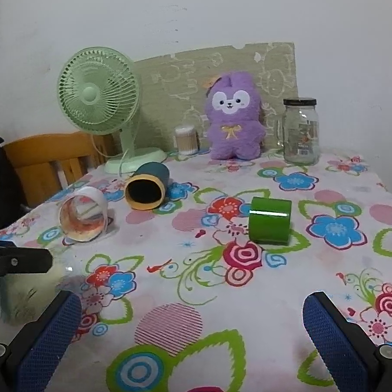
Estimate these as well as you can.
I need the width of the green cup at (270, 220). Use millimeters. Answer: The green cup at (270, 220) has a width of 47 millimeters.
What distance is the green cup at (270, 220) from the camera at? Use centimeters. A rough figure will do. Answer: In camera coordinates, the green cup at (270, 220) has a depth of 28 centimeters.
